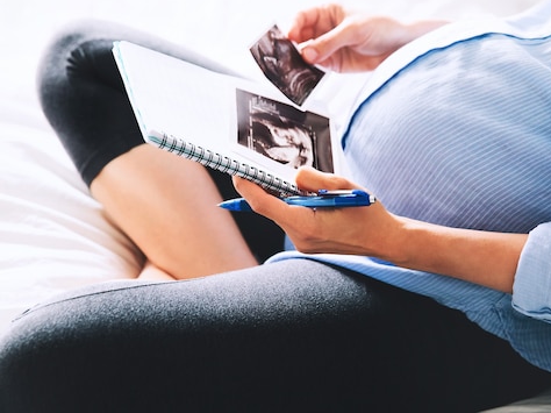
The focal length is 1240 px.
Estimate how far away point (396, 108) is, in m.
1.182
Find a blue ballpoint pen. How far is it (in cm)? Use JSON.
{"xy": [313, 200], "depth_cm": 103.2}
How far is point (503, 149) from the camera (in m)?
1.141
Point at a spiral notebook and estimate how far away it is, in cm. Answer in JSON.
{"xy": [226, 120], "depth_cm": 108.8}
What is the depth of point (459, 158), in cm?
113.9
